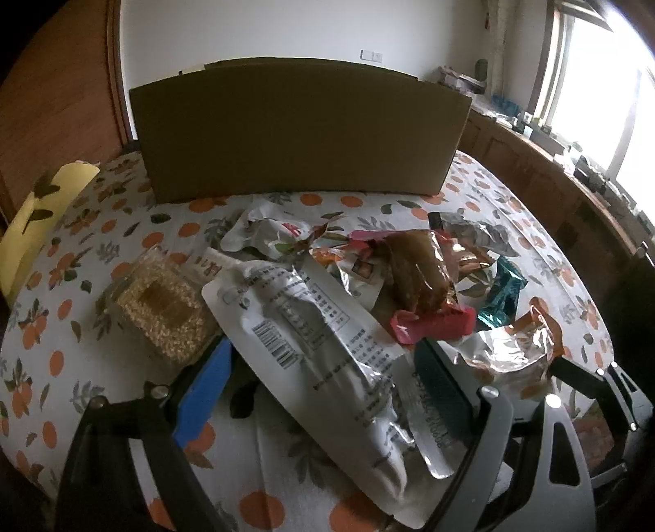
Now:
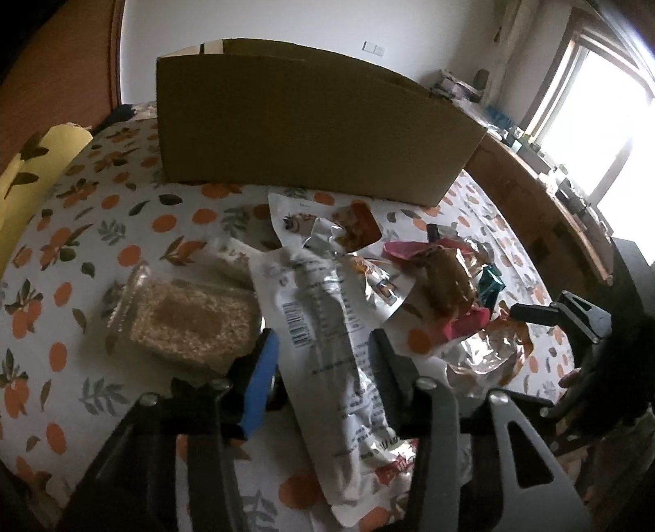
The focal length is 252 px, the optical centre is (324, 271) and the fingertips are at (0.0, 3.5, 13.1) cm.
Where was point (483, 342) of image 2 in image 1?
[510, 339]
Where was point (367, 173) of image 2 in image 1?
[353, 168]
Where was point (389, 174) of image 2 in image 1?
[376, 164]
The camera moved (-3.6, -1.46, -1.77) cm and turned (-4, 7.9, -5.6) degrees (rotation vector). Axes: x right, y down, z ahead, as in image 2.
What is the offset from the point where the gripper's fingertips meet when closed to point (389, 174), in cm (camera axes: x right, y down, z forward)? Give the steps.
In image 1: (376, 164)
Lens distortion: small
With the camera's turn undone = (376, 164) rotated by (4, -7.9, 5.6) degrees = (353, 149)
Disparity in x = 353 − 389 = -36 px
Pixels from centre = 353 − 324 = 29 px
Depth = (focal length × move right − pixels from centre × move ahead) ÷ disparity = (252 × (-3.6) − 29 × (-1.77)) ÷ (-36) = (-907.2 − (-51.33)) ÷ (-36) = -855.87 ÷ (-36) = 23.8 cm
Right of the camera ≈ 6.6 cm
Down from the camera ≈ -10.0 cm
Offset = (right, down, depth) − fingertips = (6.6, -10.0, 23.8) − (0.0, 3.5, 13.1) = (6.6, -13.5, 10.7) cm
If I closed now, would that point be between the fingertips? no
